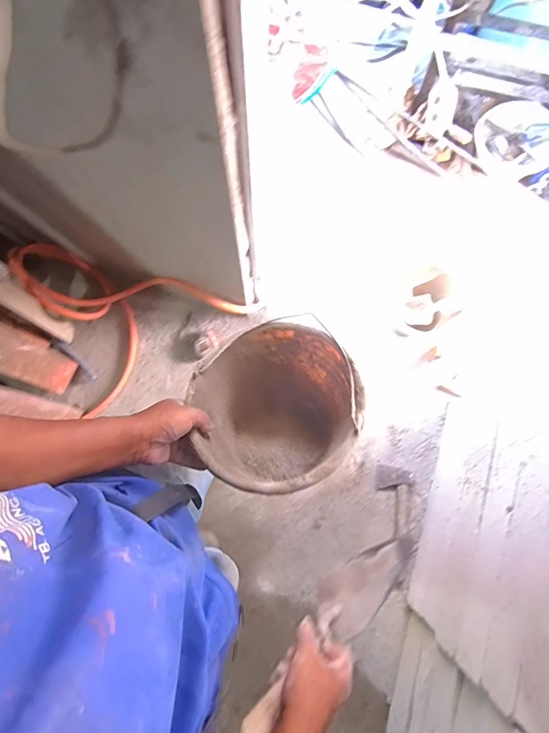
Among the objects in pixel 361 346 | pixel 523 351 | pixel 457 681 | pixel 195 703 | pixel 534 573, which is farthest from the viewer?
pixel 361 346

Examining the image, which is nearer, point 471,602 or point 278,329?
point 278,329

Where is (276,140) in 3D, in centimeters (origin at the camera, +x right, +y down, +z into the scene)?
(0.7, -71.2, 126.7)

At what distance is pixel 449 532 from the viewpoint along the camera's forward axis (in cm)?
109.6

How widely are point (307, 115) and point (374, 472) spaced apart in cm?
113.4

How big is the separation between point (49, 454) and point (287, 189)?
45.74 inches

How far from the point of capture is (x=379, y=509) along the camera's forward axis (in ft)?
4.181

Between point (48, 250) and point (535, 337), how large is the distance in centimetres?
150.7

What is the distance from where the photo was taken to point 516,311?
1270mm

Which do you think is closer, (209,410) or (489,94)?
(209,410)

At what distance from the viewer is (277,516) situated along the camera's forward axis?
50.26 inches

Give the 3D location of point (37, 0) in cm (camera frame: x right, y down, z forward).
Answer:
(-28.0, -43.3, 46.2)

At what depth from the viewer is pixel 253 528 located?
49.88 inches

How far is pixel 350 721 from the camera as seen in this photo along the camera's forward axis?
1196 mm

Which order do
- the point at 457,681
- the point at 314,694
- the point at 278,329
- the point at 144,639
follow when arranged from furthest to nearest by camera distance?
1. the point at 457,681
2. the point at 278,329
3. the point at 314,694
4. the point at 144,639

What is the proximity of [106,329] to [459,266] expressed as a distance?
1.189 m

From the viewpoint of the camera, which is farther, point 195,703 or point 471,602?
point 471,602

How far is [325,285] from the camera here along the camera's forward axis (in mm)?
1448

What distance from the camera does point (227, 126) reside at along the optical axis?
56.3 centimetres

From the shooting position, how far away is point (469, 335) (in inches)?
52.05

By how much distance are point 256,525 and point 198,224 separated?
0.883 m

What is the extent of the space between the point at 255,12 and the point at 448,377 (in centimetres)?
118.7

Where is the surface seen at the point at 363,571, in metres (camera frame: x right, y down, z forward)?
(0.126, 0.287, 0.611)
